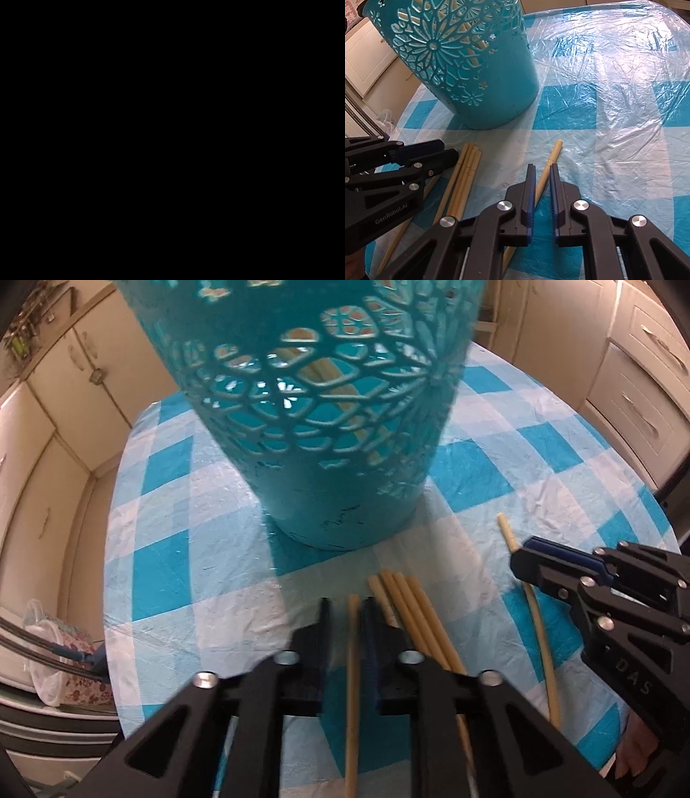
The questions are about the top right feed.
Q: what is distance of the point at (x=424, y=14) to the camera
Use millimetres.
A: 81 millimetres
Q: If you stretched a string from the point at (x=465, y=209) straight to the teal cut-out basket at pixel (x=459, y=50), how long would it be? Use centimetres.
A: 11.8 centimetres
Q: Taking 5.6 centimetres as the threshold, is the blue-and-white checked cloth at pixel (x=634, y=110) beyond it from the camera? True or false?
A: True
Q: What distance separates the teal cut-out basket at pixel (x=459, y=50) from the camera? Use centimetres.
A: 10.8 centimetres
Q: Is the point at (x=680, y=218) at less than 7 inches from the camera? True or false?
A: True
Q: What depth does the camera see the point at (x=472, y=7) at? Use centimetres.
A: 9.0 centimetres
